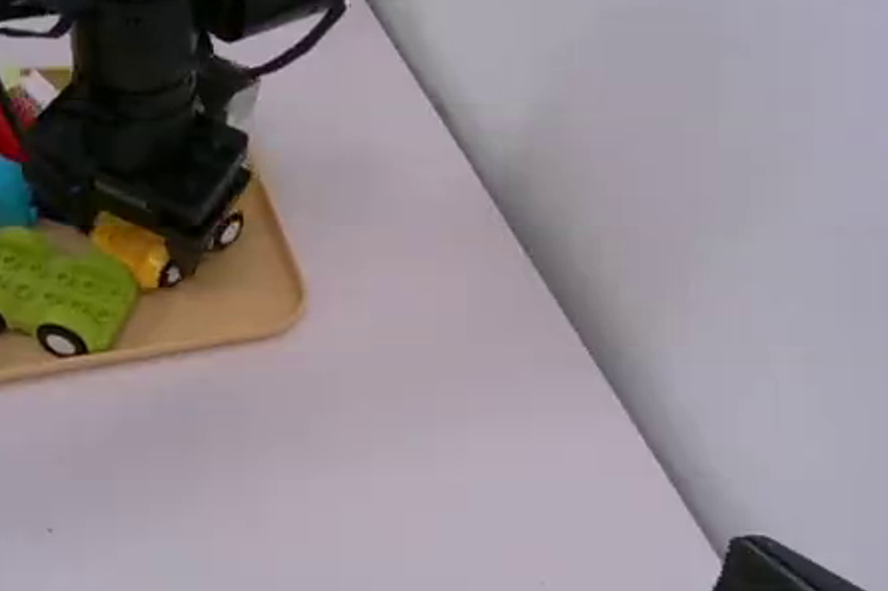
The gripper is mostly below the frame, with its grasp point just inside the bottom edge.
1. How far forward is the green car at (44, 288), measured from the fingertips along where the gripper points? Round it.
33 cm.
